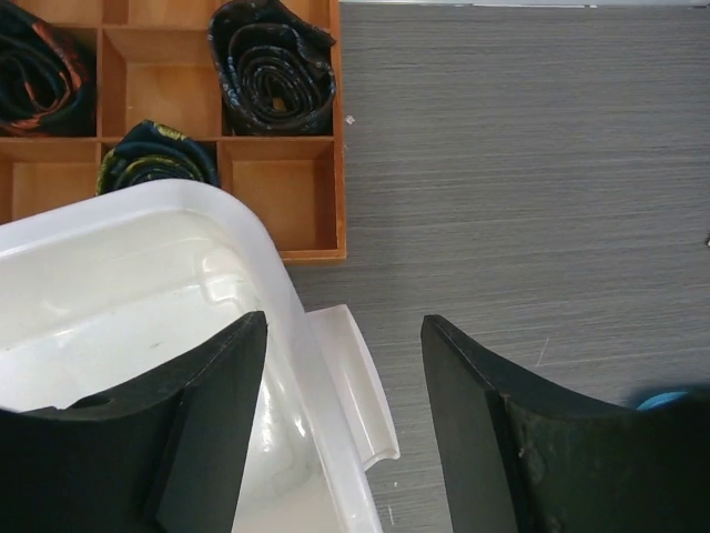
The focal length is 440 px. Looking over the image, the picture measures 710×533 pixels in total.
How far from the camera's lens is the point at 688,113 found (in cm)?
41.1

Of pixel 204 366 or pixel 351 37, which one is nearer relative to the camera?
pixel 204 366

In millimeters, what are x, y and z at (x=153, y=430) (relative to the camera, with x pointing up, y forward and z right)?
(-24, 65, -29)

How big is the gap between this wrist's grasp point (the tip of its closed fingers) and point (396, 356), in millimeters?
223

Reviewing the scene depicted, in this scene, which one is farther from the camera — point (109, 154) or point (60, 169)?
point (60, 169)

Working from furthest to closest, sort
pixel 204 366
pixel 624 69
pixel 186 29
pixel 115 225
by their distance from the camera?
pixel 624 69 → pixel 186 29 → pixel 115 225 → pixel 204 366

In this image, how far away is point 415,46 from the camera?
15.15 inches

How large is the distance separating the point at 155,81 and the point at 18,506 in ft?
1.24

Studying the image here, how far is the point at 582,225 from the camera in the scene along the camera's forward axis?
1.275ft

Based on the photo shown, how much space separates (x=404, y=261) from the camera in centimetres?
36.9

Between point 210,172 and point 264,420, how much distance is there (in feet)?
0.63

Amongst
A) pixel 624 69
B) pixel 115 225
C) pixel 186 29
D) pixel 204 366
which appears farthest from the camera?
pixel 624 69

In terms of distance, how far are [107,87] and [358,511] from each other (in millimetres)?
325

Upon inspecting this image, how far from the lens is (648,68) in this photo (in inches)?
16.18

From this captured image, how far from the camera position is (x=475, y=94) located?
388mm

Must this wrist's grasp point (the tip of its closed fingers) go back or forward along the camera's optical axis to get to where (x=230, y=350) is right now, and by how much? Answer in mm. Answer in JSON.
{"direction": "back", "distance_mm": 43}

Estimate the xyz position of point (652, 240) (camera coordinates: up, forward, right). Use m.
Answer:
(0.028, 0.395, 0.278)

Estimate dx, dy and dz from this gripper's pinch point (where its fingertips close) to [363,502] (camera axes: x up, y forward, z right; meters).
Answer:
(-0.077, 0.029, 0.008)

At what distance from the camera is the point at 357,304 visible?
1.186 ft

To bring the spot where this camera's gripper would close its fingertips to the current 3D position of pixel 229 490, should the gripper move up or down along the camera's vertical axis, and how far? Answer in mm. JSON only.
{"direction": "down", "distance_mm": 35}

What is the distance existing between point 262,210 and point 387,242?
0.351 ft

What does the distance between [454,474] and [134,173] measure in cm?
29.2

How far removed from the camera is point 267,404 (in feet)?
1.13

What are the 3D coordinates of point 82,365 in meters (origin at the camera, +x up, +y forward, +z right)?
(-0.073, 0.335, -0.207)

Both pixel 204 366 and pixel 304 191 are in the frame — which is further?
pixel 304 191

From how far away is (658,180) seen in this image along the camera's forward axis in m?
0.40

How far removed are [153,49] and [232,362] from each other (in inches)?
12.80
